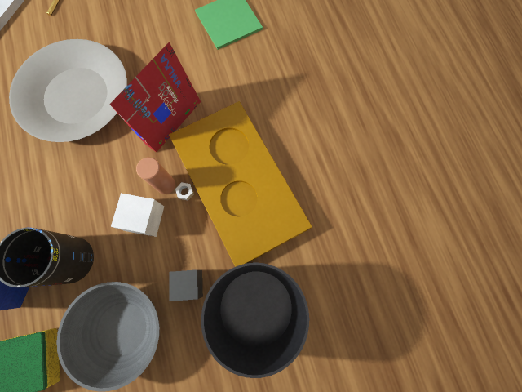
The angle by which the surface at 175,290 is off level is 0°.
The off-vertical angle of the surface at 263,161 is 90°.
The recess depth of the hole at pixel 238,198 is 0.005 meters.
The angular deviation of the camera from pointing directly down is 14°.
